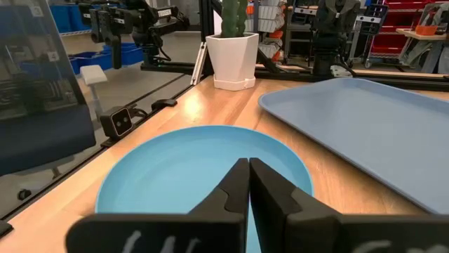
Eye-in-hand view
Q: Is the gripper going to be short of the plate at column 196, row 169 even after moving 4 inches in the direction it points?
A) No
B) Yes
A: B
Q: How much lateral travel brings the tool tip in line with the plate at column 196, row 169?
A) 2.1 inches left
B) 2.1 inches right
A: A
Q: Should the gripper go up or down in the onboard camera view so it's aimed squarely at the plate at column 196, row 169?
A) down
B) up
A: A
